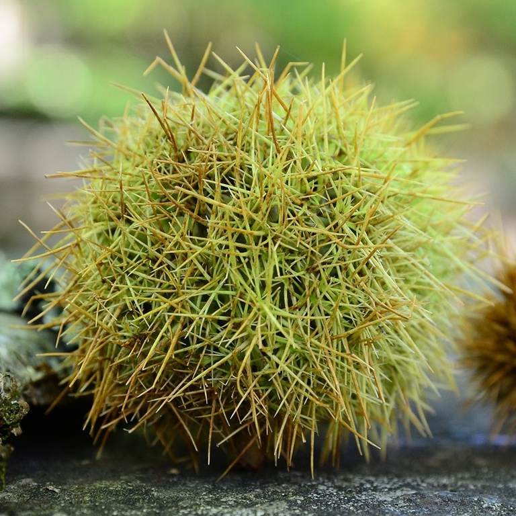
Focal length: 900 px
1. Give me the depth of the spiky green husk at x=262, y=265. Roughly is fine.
Depth: 138 millimeters.
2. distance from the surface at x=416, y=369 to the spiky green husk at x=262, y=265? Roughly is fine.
roughly 32 millimeters
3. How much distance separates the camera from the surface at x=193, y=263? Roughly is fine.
About 138 millimeters.
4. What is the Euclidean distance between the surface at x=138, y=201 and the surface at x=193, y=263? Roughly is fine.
~14 millimeters
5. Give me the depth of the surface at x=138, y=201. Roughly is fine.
About 143 millimeters from the camera.
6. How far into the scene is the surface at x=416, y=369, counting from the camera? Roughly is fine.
Maybe 148 millimeters.
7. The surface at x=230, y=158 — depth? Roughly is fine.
I'd estimate 141 millimeters.
